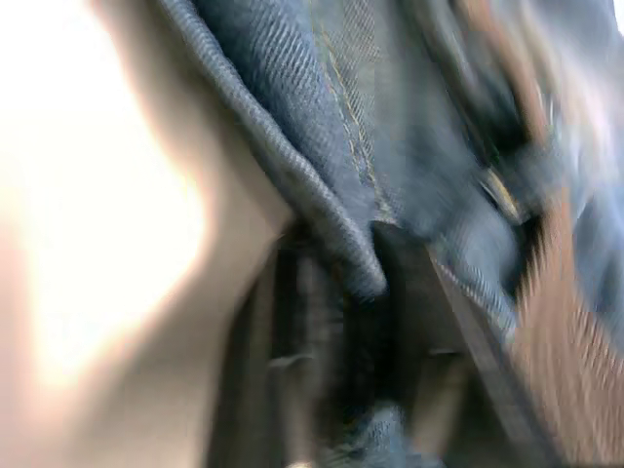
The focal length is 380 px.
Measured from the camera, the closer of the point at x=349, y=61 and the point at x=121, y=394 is the point at x=121, y=394.
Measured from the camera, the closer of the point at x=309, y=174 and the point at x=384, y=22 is the point at x=309, y=174.
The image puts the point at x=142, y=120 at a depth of 3.0 in.
